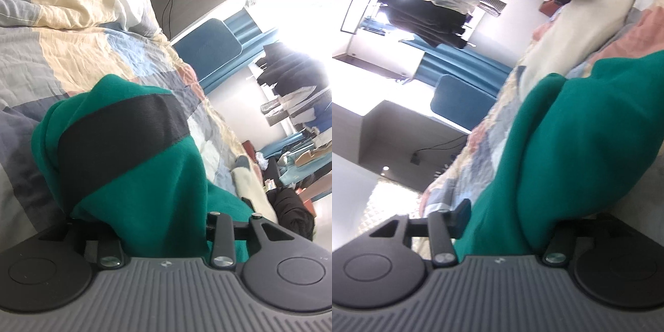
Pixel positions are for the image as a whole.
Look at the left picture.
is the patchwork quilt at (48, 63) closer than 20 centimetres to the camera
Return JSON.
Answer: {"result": false}
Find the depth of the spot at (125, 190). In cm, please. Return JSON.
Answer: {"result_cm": 8.1}
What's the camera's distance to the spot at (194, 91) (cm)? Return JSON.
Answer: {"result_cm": 77.8}
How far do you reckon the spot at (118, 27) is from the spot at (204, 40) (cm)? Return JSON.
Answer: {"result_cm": 104.6}
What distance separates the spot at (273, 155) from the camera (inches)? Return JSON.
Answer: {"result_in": 95.7}
